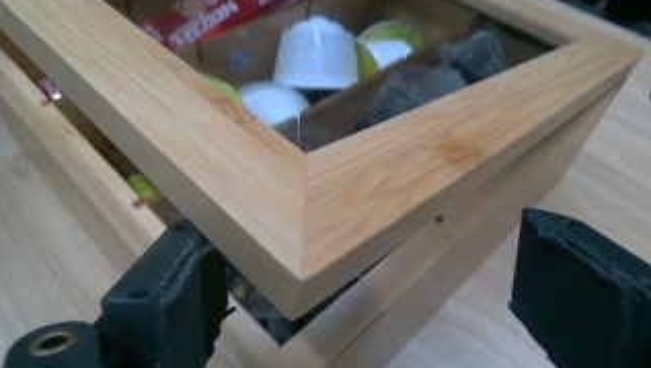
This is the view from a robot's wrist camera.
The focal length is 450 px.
<question>Which of these two is further from the camera: the surface at <247, 29>, the surface at <175, 364>? Use a full sentence.</question>
<answer>Of the surface at <247, 29> and the surface at <175, 364>, the more remote from the camera is the surface at <247, 29>.</answer>
<question>How far from the camera would you say the surface at <422, 188> is, in cm? Use a full sentence.</question>
<answer>The z-distance from the camera to the surface at <422, 188> is 9.0 centimeters.</answer>
<question>farther from camera: the surface at <463, 208> or the surface at <87, 233>? Use a full sentence.</question>
<answer>Between the surface at <87, 233> and the surface at <463, 208>, the one that lies farther from the camera is the surface at <87, 233>.</answer>
<question>How far are the surface at <175, 364> and the surface at <422, 188> from each other, in cm? Use a full sentence.</question>
<answer>Between the surface at <175, 364> and the surface at <422, 188>, the distance is 5.5 centimeters.</answer>
<question>I want to know how far the surface at <189, 130> is from the camera. Answer in cm. Use a full sentence.</question>
<answer>Relative to the camera, the surface at <189, 130> sits at a depth of 9.0 centimeters.</answer>
